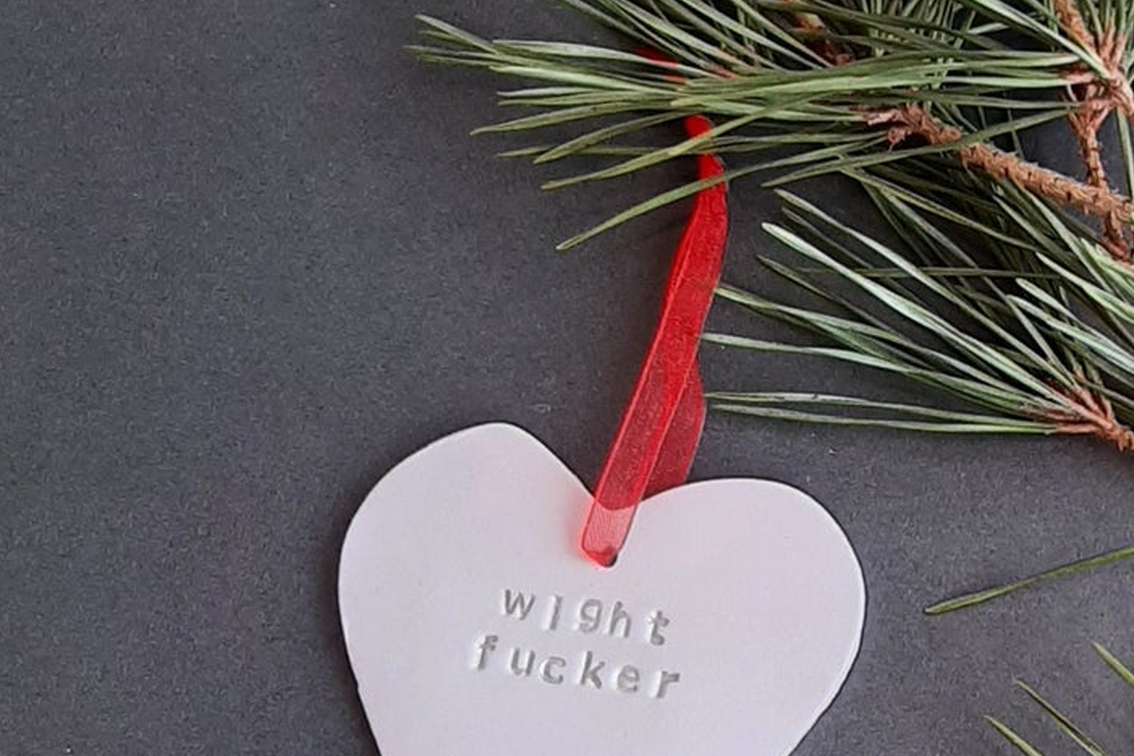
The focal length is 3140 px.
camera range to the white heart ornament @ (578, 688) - 0.460 metres
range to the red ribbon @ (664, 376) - 0.455 metres
